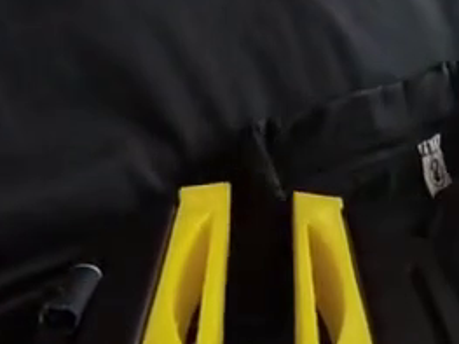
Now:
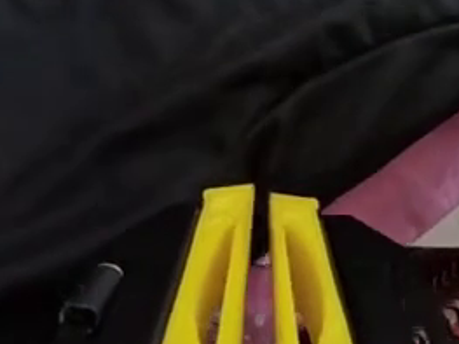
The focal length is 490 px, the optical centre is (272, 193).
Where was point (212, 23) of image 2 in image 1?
hidden
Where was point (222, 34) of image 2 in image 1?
hidden
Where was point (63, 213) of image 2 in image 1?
out of view
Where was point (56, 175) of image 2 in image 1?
out of view
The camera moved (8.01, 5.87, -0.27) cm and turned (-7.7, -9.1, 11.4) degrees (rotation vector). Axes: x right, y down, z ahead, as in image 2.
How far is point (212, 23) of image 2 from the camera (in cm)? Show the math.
In image 1: hidden, so can't triangulate
Depth by eye ≈ 19.3 cm
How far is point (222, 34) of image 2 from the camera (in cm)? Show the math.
In image 1: hidden, so can't triangulate
Depth by eye ≈ 19.4 cm
